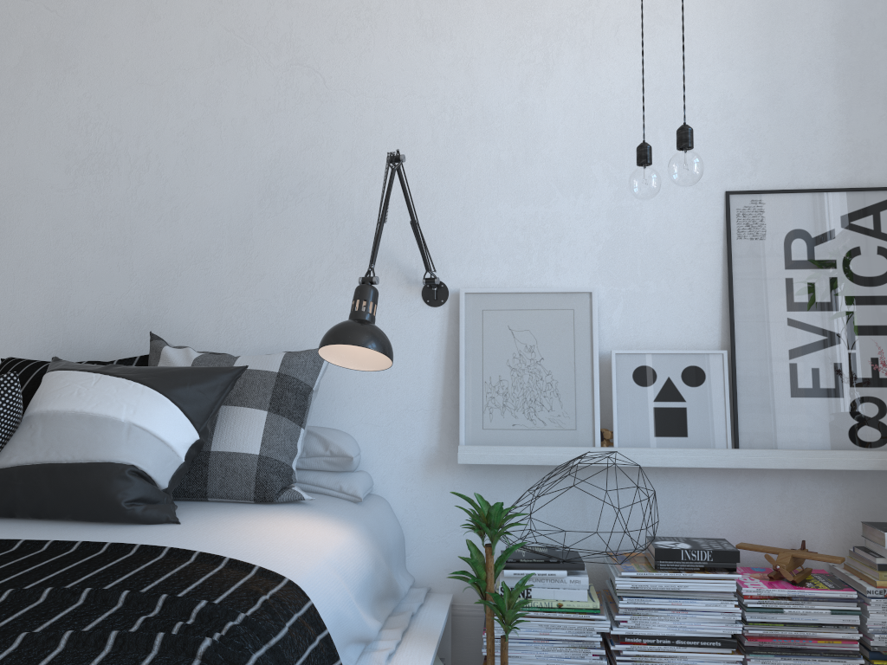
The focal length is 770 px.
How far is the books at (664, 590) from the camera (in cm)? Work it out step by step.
Edge pixels: (612, 587), (736, 590)
True span ~ 36.6 cm
Span in pixels = sqrt((736 - 612)**2 + (590 - 587)**2) = 124 px
Distance from the camera = focal length * true span / span in pixels = 770 * 36.6 / 124 = 227.3 cm
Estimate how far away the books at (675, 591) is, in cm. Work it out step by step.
Edge pixels: (616, 591), (733, 592)
True span ~ 34.8 cm
Span in pixels = sqrt((733 - 616)**2 + (592 - 591)**2) = 117 px
Distance from the camera = focal length * true span / span in pixels = 770 * 34.8 / 117 = 229.0 cm
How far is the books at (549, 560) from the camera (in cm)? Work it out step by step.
Edge pixels: (506, 560), (584, 562)
True span ~ 23.5 cm
Span in pixels = sqrt((584 - 506)**2 + (562 - 560)**2) = 78 px
Distance from the camera = focal length * true span / span in pixels = 770 * 23.5 / 78 = 232.0 cm
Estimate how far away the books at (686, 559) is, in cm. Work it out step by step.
Edge pixels: (646, 554), (739, 555)
True span ~ 27.9 cm
Span in pixels = sqrt((739 - 646)**2 + (555 - 554)**2) = 93 px
Distance from the camera = focal length * true span / span in pixels = 770 * 27.9 / 93 = 231.0 cm
